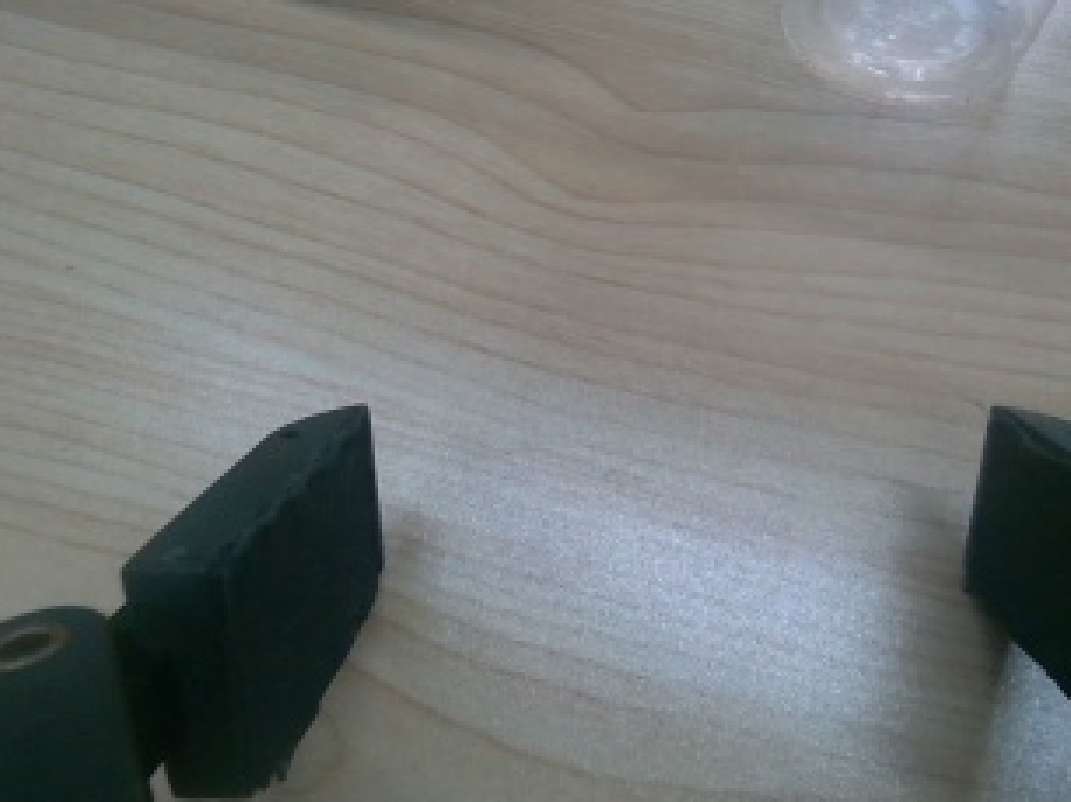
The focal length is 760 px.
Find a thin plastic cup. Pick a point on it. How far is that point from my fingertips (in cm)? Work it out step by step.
Where the fingertips would meet: pixel (667, 449), depth: about 11.2 cm
Thin plastic cup: pixel (911, 47), depth: about 14.9 cm
Ahead = object depth - fingertip depth = 14.9 - 11.2 = 3.7 cm
Right of the fingertips: about 5.1 cm
Down from the fingertips: about -7.7 cm
Straight-line distance = sqrt(ahead^2 + right^2 + down^2) = sqrt(3.7^2 + 5.1^2 + (-7.7)^2) = 9.9 cm
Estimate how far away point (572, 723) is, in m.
0.094
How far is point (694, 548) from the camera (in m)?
0.105
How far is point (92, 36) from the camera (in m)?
0.158
